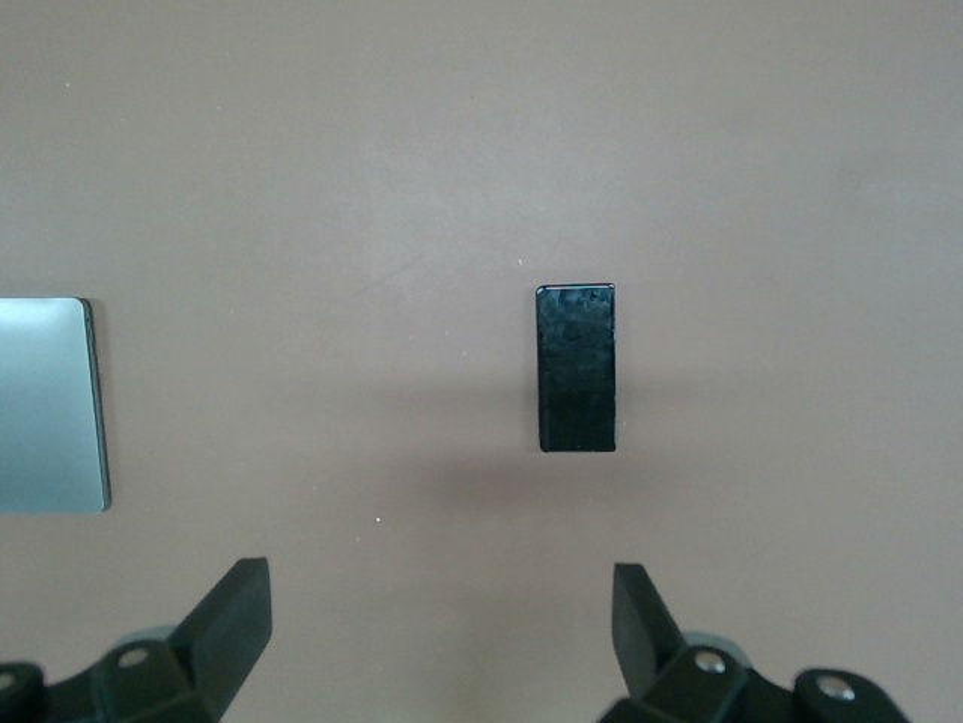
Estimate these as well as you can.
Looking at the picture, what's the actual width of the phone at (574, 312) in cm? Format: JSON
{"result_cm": 7.1}
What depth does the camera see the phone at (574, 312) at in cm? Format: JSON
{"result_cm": 53.2}
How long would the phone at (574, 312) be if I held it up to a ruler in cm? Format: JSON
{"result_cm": 15.4}
